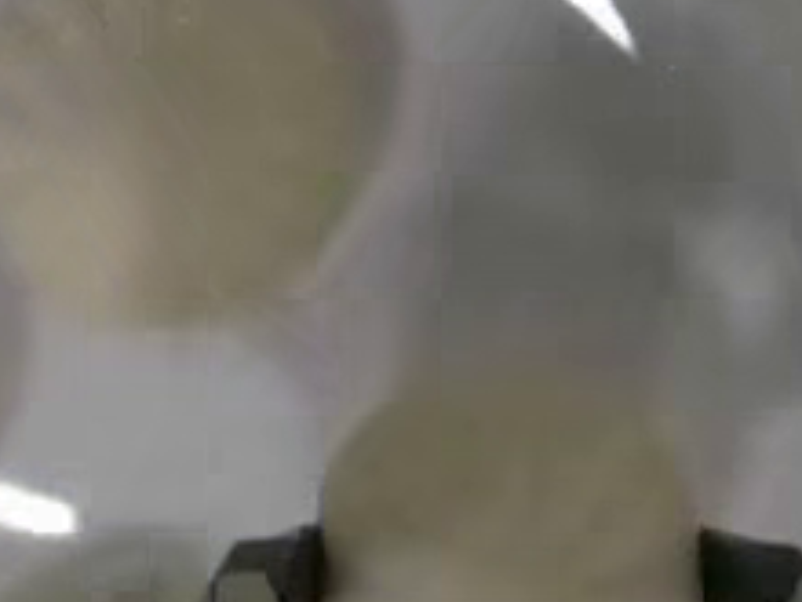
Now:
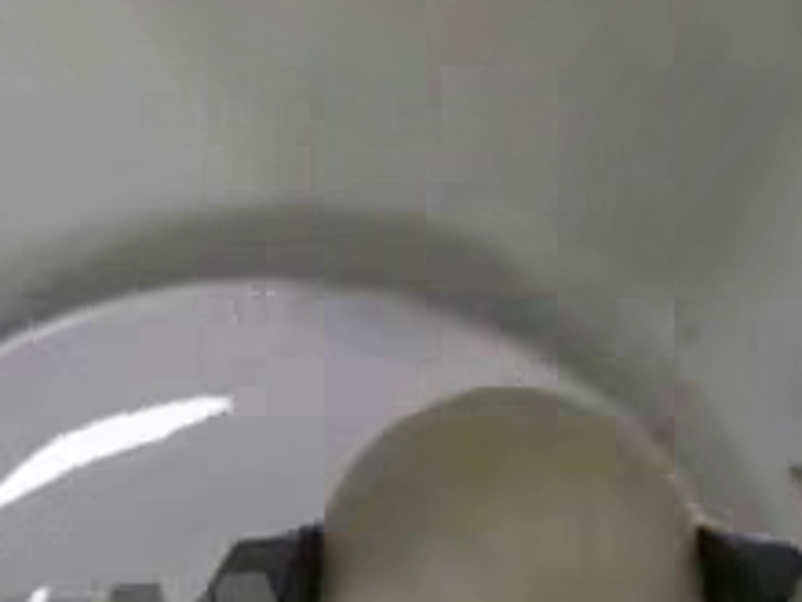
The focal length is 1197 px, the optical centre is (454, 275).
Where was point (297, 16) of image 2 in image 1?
out of view
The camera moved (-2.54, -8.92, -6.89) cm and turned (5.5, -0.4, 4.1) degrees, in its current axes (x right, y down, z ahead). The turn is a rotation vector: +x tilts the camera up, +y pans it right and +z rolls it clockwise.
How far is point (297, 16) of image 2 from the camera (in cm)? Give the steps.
Match in image 1: out of view, so can't triangulate
Depth by eye ≈ 36.8 cm
